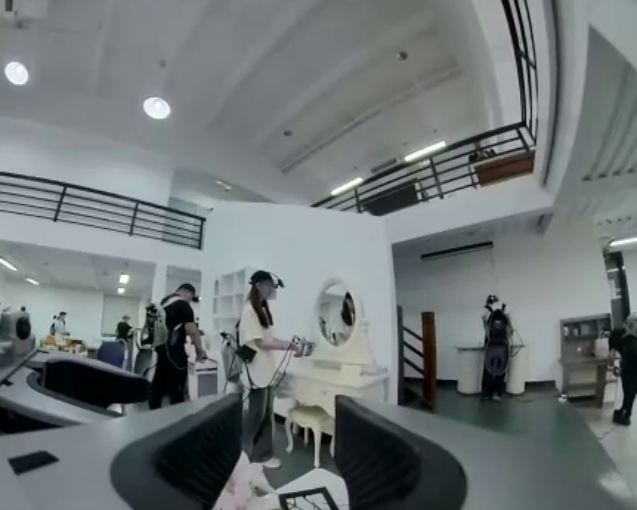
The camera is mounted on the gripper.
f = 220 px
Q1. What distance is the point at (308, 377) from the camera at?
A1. about 1.46 m

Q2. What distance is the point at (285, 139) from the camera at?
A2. about 5.00 m

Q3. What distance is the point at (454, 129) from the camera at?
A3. about 4.66 m

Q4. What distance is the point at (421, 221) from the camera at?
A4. about 2.95 m

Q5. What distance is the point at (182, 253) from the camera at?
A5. about 3.93 m

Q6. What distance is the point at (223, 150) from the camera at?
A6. about 4.72 m

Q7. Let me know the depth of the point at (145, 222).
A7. about 3.53 m

